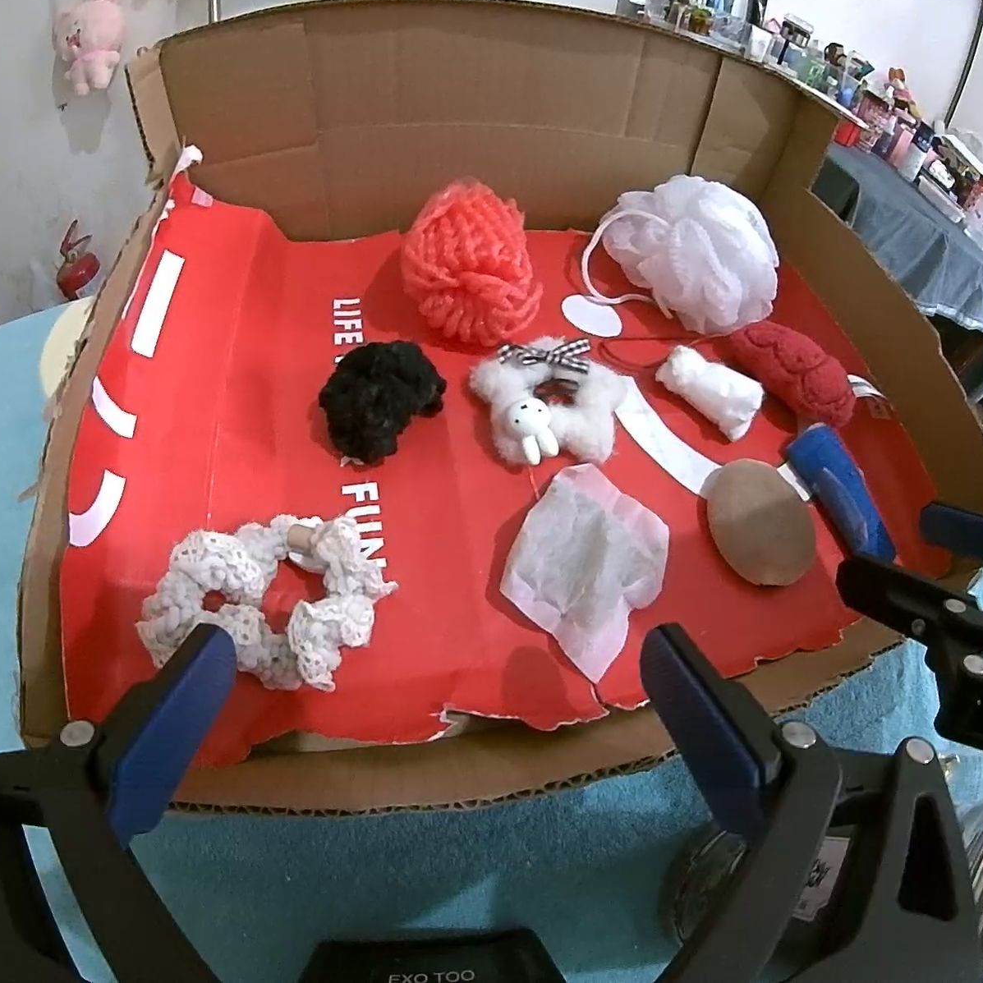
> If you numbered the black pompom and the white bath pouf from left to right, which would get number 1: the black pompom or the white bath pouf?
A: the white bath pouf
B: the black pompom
B
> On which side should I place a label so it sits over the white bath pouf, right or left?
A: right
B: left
A
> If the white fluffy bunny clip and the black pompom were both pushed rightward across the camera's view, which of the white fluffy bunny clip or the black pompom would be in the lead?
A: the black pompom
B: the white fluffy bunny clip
B
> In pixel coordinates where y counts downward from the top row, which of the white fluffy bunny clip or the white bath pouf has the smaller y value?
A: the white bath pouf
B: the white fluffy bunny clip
A
